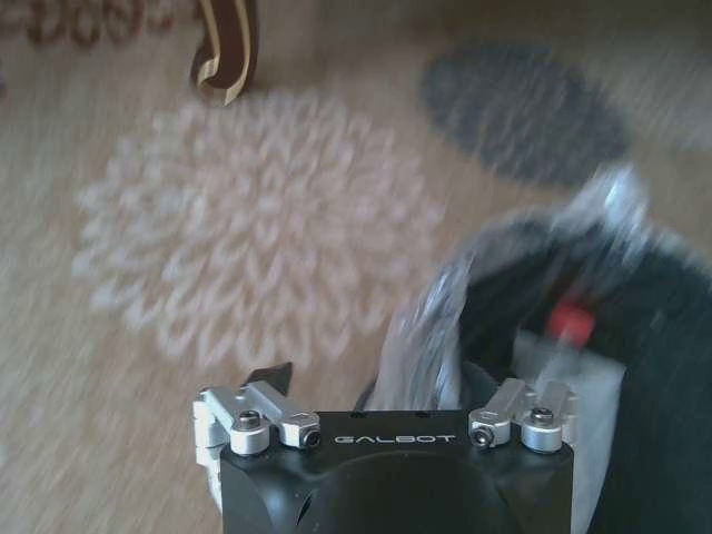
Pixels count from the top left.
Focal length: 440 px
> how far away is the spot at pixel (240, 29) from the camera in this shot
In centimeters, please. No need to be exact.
56 centimeters
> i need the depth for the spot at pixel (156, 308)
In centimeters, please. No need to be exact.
47 centimeters
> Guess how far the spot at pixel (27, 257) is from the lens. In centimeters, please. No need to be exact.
48 centimeters
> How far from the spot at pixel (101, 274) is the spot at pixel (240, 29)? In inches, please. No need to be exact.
14 inches
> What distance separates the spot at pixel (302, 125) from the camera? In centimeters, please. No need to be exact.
64 centimeters
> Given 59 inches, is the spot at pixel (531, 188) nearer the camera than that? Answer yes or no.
yes
